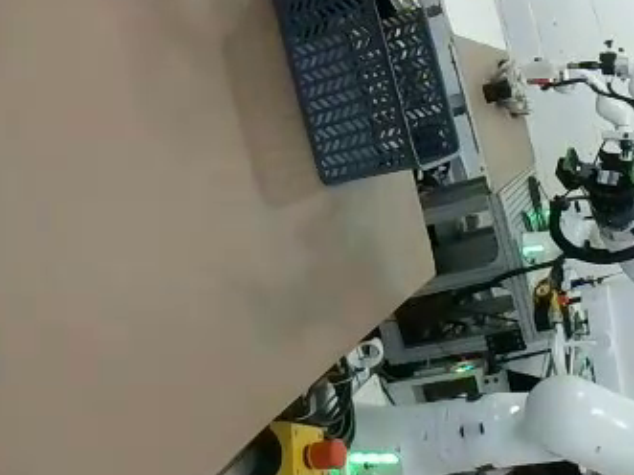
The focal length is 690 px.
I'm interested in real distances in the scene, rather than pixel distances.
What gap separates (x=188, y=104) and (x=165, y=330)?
210 millimetres

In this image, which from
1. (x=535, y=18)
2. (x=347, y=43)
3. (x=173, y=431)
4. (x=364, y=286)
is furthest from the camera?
(x=535, y=18)

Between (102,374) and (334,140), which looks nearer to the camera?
(102,374)

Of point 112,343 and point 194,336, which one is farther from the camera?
point 194,336

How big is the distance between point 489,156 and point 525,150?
63.9 centimetres

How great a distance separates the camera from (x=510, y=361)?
9.565ft

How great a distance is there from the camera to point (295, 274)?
0.75 m

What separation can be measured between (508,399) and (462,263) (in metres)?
1.93

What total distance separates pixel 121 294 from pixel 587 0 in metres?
3.82

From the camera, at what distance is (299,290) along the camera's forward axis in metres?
0.75

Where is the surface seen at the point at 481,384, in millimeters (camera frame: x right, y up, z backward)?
(737, -665, -3039)

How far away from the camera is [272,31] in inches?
31.35

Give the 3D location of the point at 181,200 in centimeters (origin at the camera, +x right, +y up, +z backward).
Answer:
(-11.8, 3.2, -59.3)

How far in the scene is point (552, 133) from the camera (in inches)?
147.92

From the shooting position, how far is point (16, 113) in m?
0.44

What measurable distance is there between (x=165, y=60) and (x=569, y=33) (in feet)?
11.93

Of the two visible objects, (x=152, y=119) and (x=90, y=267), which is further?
(x=152, y=119)

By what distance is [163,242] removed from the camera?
564mm

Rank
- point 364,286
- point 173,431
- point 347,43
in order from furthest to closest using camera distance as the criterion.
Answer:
point 364,286 → point 347,43 → point 173,431

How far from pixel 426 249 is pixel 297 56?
447mm

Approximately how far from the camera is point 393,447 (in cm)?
97.0

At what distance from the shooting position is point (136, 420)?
49.1 centimetres

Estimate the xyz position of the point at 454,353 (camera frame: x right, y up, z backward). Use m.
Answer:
(0.590, -0.501, -2.936)
